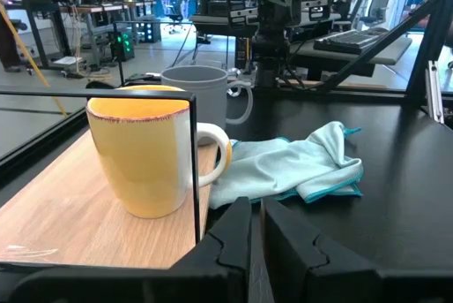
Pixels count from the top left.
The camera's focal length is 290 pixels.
What lateral offset separates the orange mug near column 144, row 155 from the gripper's fingertips? Answer in inches. Leave out the unit. Count left as positive. 2.9
how far do the fingers have to go forward to get to the orange mug near column 144, row 155
Answer in inches. Leave out the unit. 4.2
